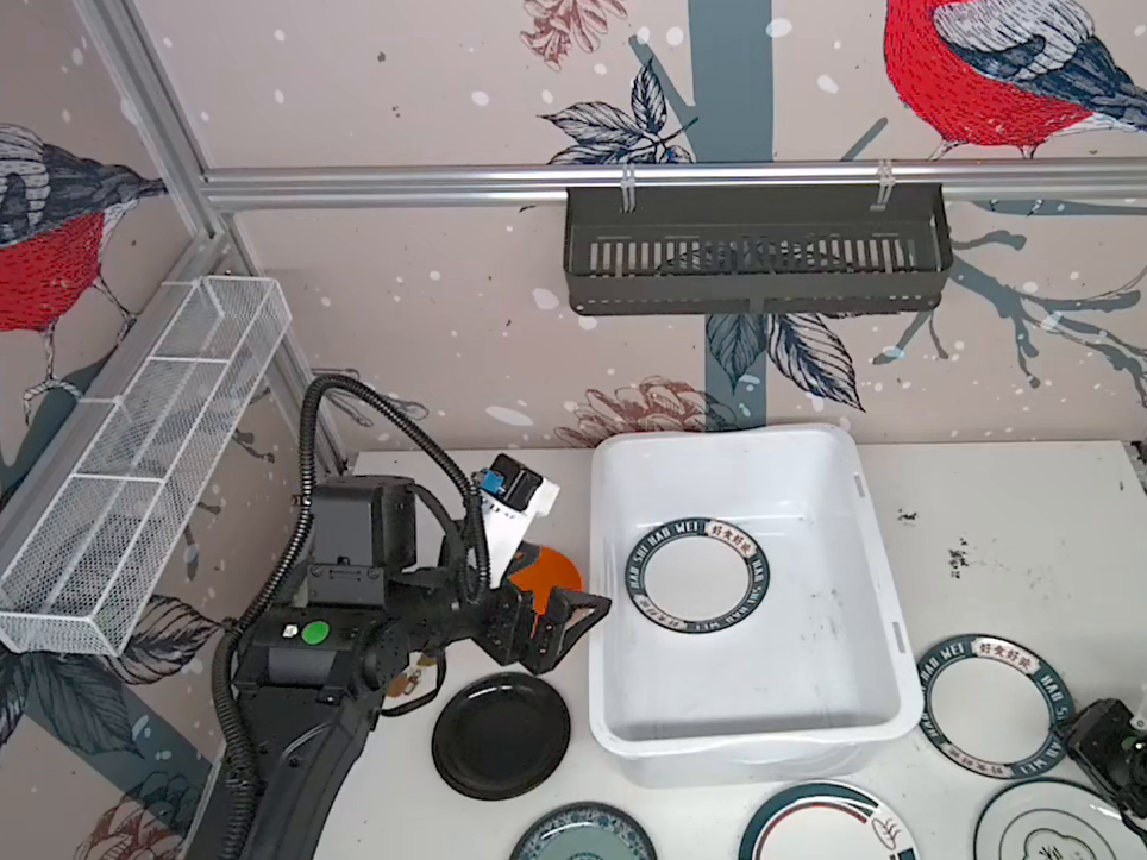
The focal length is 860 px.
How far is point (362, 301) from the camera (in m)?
1.090
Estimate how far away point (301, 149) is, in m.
0.941
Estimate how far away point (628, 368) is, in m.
1.171
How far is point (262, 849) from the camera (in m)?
0.435
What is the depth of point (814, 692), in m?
0.990
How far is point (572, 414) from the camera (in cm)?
123.8
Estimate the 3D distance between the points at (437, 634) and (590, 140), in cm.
60.0
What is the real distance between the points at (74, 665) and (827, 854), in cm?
73.7
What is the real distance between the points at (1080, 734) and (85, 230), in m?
1.045
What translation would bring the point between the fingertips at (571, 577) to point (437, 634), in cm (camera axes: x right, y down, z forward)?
-7.7, 3.4, -12.4
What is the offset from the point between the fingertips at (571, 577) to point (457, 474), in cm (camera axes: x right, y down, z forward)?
-6.4, -8.1, -11.8
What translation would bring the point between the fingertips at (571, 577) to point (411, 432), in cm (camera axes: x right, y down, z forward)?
-9.7, -11.1, -12.0
